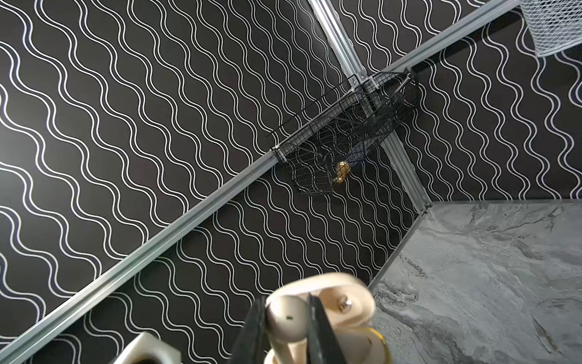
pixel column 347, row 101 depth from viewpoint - 68 cm
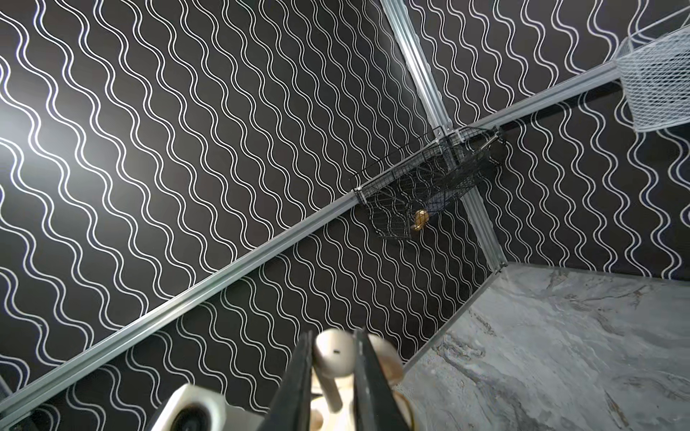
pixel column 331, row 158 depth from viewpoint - 58 cm
